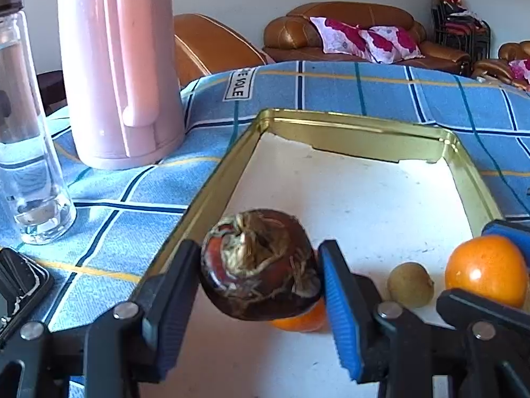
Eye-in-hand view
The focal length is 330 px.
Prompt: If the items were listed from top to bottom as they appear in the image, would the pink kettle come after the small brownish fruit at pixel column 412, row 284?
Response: No.

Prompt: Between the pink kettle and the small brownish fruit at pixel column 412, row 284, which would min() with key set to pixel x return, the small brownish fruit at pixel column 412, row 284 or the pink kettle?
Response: The pink kettle.

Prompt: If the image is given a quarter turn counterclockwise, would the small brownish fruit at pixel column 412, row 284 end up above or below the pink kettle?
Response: Above.

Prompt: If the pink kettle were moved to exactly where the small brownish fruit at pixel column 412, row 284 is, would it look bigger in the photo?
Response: Yes.

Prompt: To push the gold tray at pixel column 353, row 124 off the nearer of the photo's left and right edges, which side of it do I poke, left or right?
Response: Left.

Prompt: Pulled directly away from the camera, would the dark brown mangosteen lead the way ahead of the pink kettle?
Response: No.

